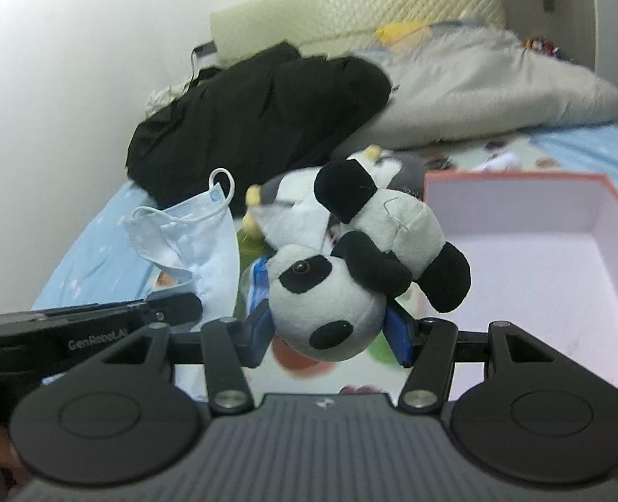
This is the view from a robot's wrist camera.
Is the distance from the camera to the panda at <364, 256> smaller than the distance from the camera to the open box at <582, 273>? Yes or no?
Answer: Yes.
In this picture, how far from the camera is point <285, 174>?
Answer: About 57.5cm.
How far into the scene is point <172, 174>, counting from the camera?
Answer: About 66.1cm.
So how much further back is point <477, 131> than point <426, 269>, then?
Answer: About 50.3cm.
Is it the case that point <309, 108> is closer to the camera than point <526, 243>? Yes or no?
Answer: No.
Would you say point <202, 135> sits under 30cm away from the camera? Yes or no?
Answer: No.
